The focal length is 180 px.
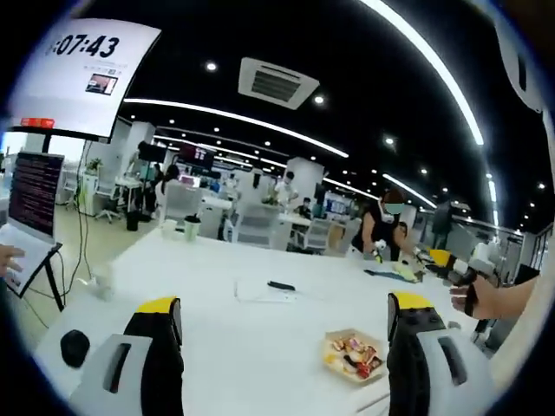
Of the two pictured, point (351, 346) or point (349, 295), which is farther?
point (349, 295)

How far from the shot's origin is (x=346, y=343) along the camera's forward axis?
0.39 metres

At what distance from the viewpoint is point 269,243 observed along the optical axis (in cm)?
214.7

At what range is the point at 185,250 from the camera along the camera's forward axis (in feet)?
2.66

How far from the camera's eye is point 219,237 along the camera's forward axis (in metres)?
2.60

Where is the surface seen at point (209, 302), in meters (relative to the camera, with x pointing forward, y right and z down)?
(0.489, -0.222, 0.278)

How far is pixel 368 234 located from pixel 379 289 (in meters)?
0.77

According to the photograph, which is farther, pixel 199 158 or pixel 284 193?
pixel 284 193

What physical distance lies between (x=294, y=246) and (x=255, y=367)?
10.064 feet

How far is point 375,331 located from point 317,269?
22.82 inches

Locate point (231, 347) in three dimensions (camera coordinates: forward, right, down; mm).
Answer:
(337, -118, 319)

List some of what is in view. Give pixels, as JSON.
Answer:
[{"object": "dark ceiling", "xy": [347, 52]}]

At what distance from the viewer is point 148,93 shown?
2502mm

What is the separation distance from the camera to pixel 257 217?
2.04m

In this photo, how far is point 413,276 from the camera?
117.7 centimetres

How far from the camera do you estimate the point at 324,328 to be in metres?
0.49

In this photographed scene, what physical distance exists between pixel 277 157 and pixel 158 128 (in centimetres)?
431.3

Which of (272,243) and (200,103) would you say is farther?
(200,103)
